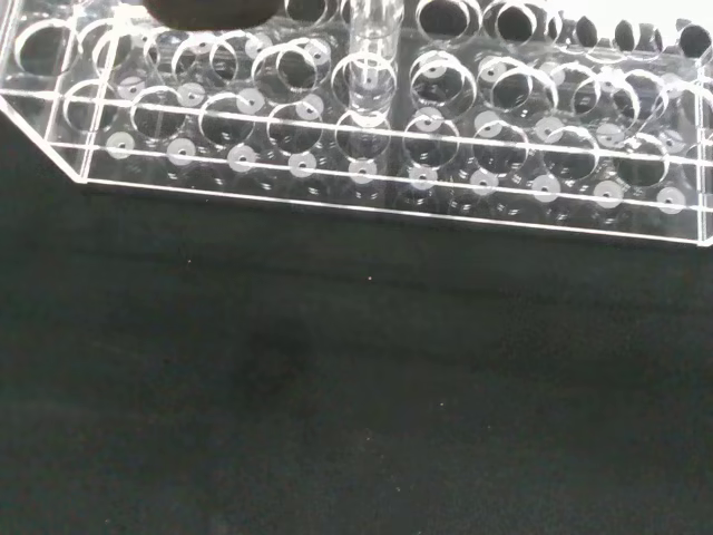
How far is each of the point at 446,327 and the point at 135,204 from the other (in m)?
0.130

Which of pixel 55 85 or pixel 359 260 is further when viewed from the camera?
pixel 359 260

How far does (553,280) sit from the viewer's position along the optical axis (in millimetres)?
263

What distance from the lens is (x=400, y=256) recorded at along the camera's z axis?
26.4cm

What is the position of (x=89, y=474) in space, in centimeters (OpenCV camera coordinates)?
(-9.5, 7.3, 24.2)

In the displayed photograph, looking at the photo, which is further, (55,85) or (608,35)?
(608,35)

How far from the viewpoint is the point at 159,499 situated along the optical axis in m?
0.240

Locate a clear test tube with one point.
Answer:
[373,46]

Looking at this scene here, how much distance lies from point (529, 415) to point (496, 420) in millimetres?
12

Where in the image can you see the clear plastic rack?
[446,167]

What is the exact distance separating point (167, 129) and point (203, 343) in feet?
0.270

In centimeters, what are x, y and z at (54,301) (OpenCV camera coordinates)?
(-11.5, 1.2, 25.8)

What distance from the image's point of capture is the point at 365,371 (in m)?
0.253

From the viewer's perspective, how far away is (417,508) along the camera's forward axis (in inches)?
9.47

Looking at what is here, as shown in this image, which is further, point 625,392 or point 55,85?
point 625,392

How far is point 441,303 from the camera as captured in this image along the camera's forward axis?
0.260 metres

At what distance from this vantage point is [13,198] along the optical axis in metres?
0.268

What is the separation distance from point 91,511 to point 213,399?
0.180ft

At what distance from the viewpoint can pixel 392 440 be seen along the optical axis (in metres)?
0.246
